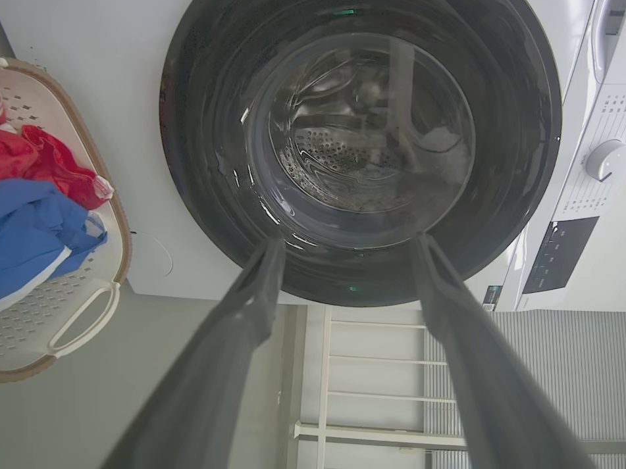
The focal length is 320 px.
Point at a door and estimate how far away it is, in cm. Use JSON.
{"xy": [206, 159], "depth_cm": 42.8}
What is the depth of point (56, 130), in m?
0.38
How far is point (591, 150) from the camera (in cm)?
42.9
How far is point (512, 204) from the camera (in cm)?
42.9
